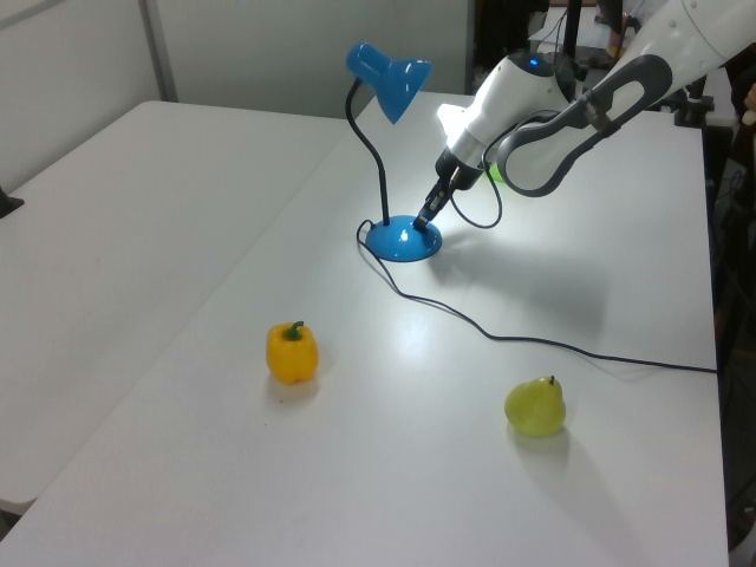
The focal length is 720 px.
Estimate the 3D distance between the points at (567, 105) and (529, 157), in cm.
13.9
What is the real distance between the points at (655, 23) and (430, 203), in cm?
43.1
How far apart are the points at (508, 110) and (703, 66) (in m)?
0.266
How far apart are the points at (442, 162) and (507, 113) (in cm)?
14.8
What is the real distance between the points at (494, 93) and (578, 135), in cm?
15.8
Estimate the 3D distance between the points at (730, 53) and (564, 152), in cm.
23.3
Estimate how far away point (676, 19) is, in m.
0.900
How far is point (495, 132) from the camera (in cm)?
109.6
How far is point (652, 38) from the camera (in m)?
0.914
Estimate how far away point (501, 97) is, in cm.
105.5
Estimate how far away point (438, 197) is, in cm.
119.4
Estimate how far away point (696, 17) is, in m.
0.886
